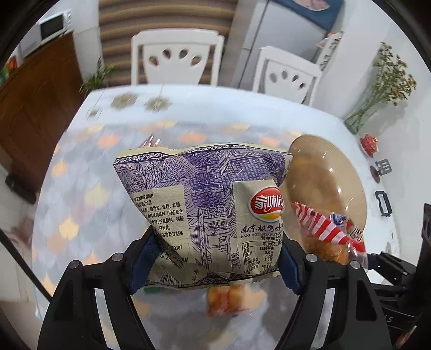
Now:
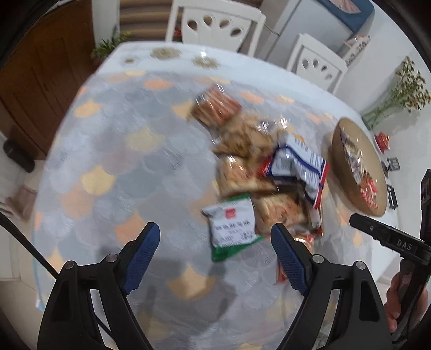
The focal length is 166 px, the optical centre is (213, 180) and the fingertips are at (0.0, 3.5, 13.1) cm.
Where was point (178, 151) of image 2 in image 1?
[119, 203]
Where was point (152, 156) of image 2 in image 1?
[101, 209]
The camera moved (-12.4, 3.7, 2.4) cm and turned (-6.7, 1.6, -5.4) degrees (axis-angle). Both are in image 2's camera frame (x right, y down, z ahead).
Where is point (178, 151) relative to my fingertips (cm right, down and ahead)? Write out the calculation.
Same point in image 1: (119, 203)
Lens distortion: too large to triangulate
Depth by eye ≈ 22.9 cm
Right of the camera = (x - centre x) * depth / focal length = (178 - 213) * 22.9 / 166 = -4.8 cm
Down from the camera = (y - centre y) * depth / focal length = (151 - 180) * 22.9 / 166 = -4.0 cm
From the fingertips = (right, down, depth) - fingertips = (-4.8, -4.0, 22.9) - (0.0, 3.5, 13.1) = (-4.8, -7.5, 9.8) cm
Would the fingertips close on that exact spot? no
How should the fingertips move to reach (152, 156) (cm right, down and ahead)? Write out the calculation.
Same point in image 1: (101, 209)
Lens distortion: too large to triangulate
Depth by eye ≈ 21.6 cm
Right of the camera ≈ -8.5 cm
Down from the camera ≈ -3.3 cm
From the fingertips = (right, down, depth) - fingertips = (-8.5, -3.3, 21.6) - (0.0, 3.5, 13.1) = (-8.5, -6.8, 8.5) cm
Would the fingertips close on that exact spot? no
